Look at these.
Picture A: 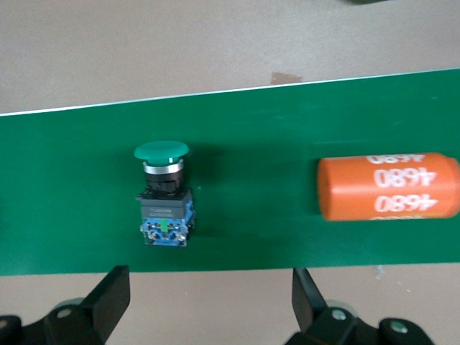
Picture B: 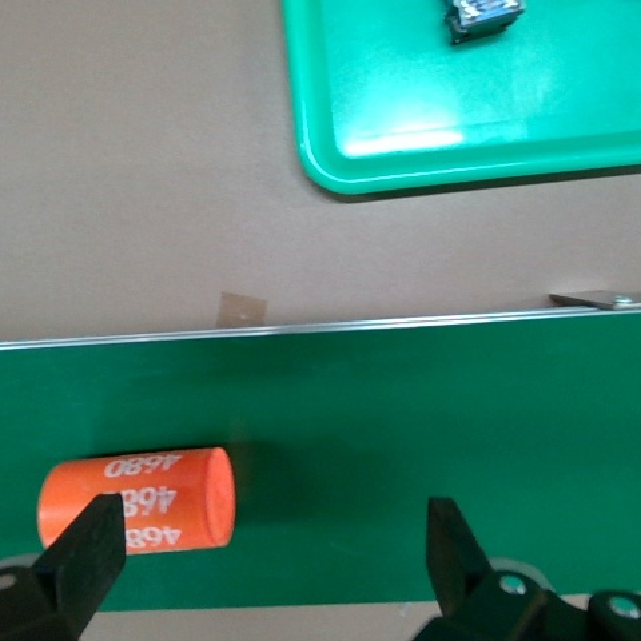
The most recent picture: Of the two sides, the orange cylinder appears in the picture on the left.
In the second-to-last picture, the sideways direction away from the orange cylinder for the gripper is left.
